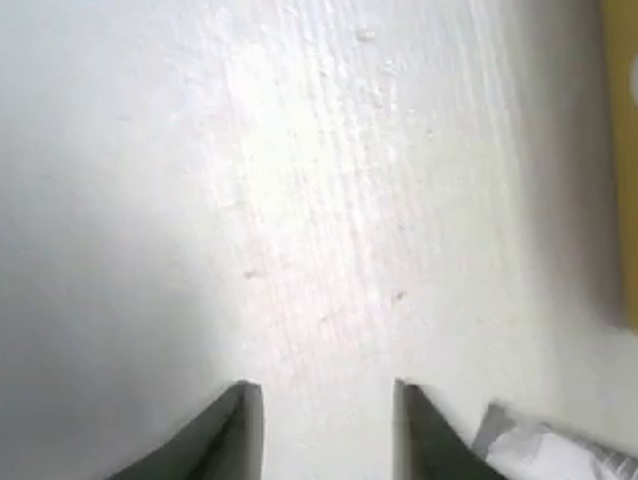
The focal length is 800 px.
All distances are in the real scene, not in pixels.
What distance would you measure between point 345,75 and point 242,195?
52 millimetres

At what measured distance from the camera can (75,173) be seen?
24.9cm

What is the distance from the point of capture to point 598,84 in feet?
0.929

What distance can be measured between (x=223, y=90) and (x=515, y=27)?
10.2 cm

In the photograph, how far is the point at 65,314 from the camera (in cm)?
25.0

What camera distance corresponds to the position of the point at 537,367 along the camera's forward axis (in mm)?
284

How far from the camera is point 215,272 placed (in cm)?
25.9

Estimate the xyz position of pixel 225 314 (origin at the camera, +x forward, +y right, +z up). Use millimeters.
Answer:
(260, -30, -25)

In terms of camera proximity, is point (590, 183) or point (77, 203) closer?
point (77, 203)

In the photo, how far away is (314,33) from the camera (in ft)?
0.859

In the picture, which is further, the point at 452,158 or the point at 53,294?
the point at 452,158

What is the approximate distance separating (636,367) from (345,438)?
0.379 feet

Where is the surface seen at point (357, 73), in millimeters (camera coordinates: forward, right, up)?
(265, 13, 54)

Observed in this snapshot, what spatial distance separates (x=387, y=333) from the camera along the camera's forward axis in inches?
10.70

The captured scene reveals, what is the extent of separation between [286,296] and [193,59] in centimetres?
8.0

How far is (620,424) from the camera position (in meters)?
0.292
